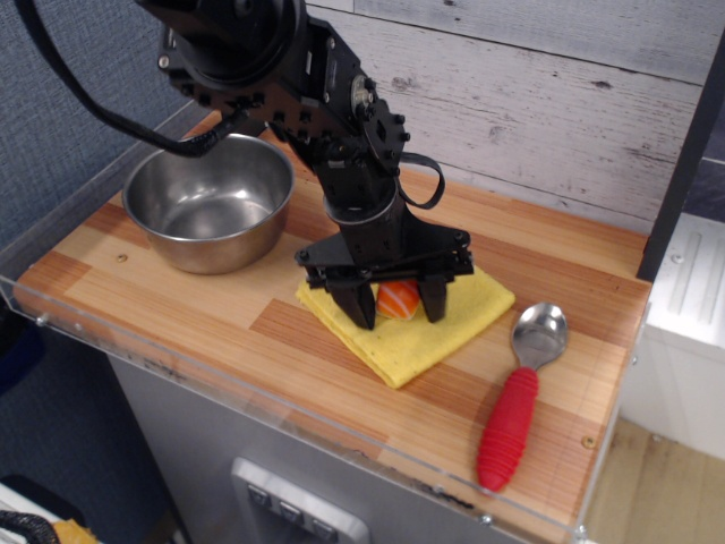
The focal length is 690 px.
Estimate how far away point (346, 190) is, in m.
0.345
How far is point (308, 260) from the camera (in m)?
0.404
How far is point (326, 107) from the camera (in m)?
0.282
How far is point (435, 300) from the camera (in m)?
0.412
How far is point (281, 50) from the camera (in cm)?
23.5
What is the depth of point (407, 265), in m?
0.405
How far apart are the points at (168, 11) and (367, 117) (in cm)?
11.1
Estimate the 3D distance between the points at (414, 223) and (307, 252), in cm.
6.5
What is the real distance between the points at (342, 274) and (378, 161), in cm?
9.9
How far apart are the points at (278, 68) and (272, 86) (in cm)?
0.9
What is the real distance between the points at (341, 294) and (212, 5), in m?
0.225
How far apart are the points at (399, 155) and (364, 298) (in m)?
0.114
